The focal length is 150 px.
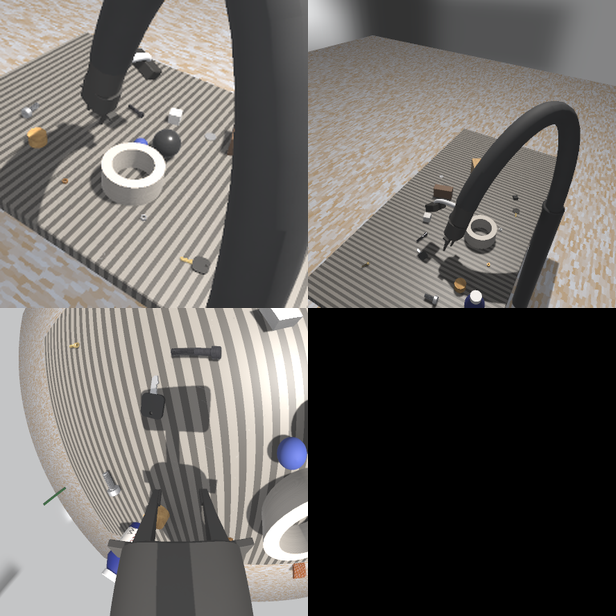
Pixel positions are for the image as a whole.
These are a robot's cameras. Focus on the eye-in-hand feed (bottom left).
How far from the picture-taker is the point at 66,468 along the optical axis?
7.332ft

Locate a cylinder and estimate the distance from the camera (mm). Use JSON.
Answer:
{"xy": [162, 517], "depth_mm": 208}

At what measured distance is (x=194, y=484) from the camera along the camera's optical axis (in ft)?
0.568

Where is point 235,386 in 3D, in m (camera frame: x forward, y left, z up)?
(0.103, -0.069, 0.067)

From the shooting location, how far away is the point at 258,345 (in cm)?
7.4

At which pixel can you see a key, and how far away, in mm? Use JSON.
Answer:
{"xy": [153, 402], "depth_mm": 148}

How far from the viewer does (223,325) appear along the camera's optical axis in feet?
0.262

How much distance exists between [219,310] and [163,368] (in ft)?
0.274

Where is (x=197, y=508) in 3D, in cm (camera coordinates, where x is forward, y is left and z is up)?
(18.9, -5.8, -6.5)

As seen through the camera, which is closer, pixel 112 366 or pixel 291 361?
pixel 291 361

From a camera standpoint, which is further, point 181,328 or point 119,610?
point 181,328

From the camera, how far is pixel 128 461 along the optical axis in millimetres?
211

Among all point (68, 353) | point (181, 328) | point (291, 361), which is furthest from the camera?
point (68, 353)

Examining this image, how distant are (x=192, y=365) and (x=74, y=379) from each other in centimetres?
20.0

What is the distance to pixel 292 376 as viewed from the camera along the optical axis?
2.71 inches

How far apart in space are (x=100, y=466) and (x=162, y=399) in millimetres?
172

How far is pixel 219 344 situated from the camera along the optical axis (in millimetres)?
91

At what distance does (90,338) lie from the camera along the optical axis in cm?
15.0

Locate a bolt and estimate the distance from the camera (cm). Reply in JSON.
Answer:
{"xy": [198, 352], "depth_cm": 9.7}

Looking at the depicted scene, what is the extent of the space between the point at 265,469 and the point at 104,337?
254 mm

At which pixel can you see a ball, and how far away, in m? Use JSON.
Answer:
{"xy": [291, 453], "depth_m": 0.078}
